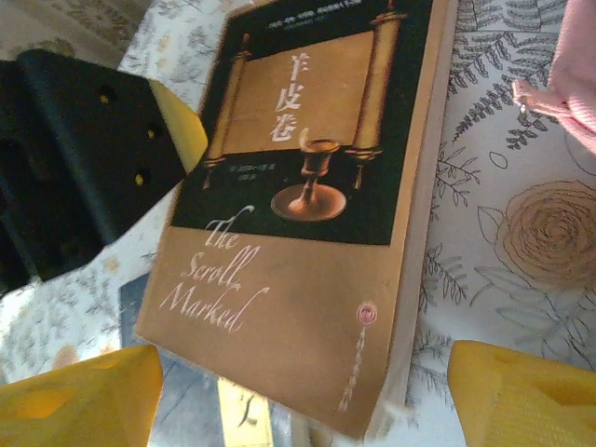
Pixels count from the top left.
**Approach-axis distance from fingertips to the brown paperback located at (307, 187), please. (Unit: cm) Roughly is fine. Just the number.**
8

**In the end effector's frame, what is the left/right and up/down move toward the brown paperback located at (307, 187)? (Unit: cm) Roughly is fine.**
right: 0, then up: 2

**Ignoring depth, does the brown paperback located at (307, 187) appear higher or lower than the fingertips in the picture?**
higher

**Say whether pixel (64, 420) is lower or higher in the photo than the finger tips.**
lower

